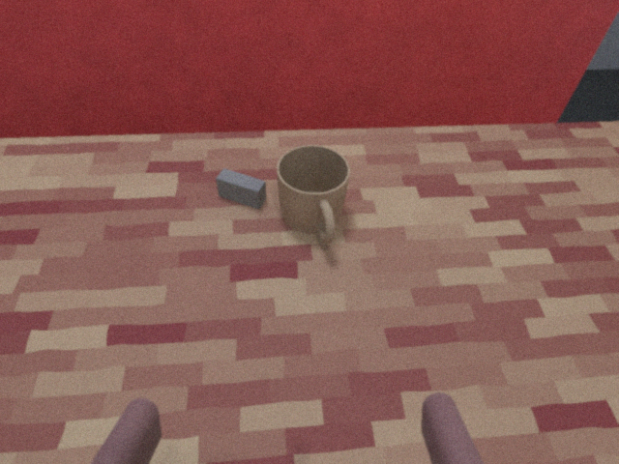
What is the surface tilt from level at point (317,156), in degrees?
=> ~89 degrees
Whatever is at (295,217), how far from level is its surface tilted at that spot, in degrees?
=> ~85 degrees
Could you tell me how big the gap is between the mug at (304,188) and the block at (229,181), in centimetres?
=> ~1.9 cm
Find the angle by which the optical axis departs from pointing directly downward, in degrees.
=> ~40 degrees
